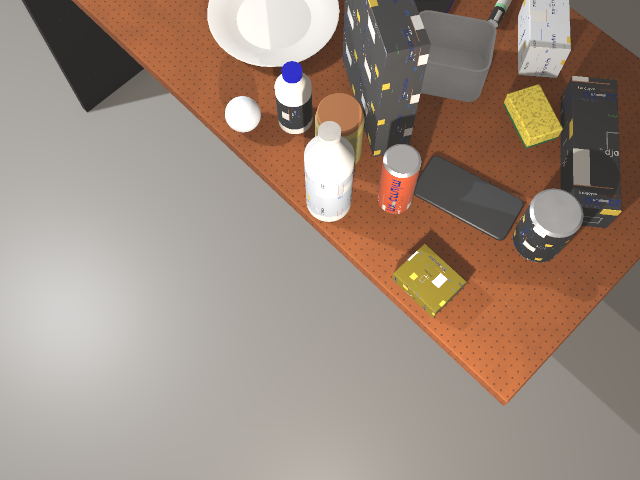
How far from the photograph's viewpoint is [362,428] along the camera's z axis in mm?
1751

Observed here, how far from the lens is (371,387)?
5.857ft

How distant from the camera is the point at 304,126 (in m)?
1.201

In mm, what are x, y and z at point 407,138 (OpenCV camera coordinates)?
(135, -157, 1167)

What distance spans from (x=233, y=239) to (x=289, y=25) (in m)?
0.754

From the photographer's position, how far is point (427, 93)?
4.061 feet

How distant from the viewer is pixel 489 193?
1.165 metres

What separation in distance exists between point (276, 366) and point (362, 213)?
74.7 centimetres

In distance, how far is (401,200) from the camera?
3.650ft

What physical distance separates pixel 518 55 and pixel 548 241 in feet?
1.235

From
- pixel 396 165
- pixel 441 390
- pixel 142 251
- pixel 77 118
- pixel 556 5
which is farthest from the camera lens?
pixel 77 118

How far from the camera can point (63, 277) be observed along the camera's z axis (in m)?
1.890

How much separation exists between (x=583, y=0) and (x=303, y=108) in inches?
54.94

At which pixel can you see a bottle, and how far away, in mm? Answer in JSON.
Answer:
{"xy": [329, 173], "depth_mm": 1011}

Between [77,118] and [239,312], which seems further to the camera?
[77,118]

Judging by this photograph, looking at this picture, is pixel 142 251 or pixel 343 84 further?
pixel 142 251

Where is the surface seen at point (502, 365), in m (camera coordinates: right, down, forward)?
(0.260, 0.179, 1.076)

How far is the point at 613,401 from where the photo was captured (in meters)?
1.770
